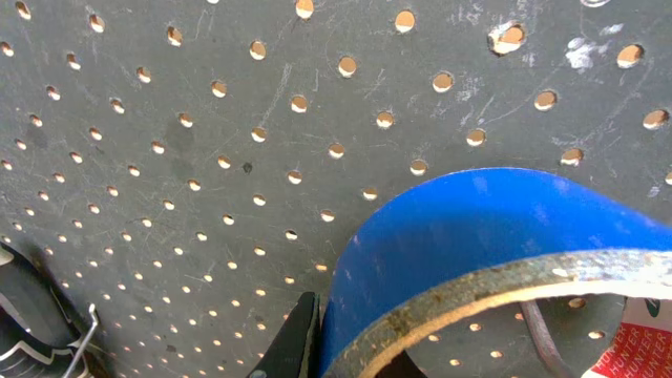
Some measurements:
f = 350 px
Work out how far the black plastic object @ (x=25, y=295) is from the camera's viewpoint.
The camera is 17.9 centimeters from the black plastic object @ (x=25, y=295).
